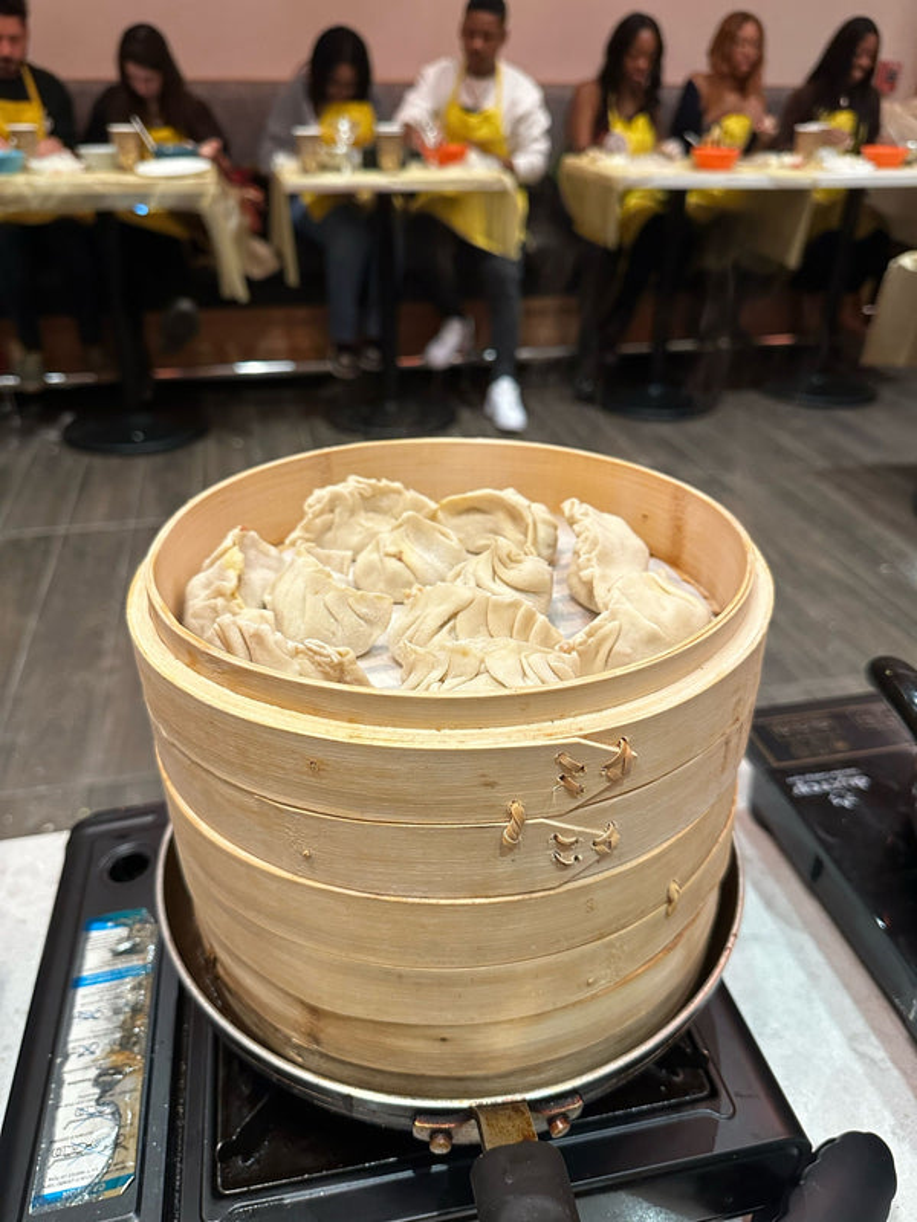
- How much distance separates the camera from the plate at pixel x=173, y=167? Reply in plain English.
- It's roughly 10.3 feet from the lens.
- Is the seated person at pixel x=641, y=211 at less than 6 feet from the camera? Write 1 for yes and 0 for no.
- 0
- I'm wondering how far the table at pixel x=385, y=194 is from the plate at pixel x=173, y=167. Reply in plain English.
- Roughly 2.0 feet in a straight line.
- distance camera the table at pixel x=385, y=194
Reply in plain English.
- It's roughly 11.2 feet from the lens.
- Tell me the distance between the camera and the surface at x=485, y=672. Reply in plain English.
- The camera is 4.4 feet from the surface at x=485, y=672.
- What's the distance to the surface at x=64, y=234 from the camera position? Reply in plain English.
- About 11.8 feet.
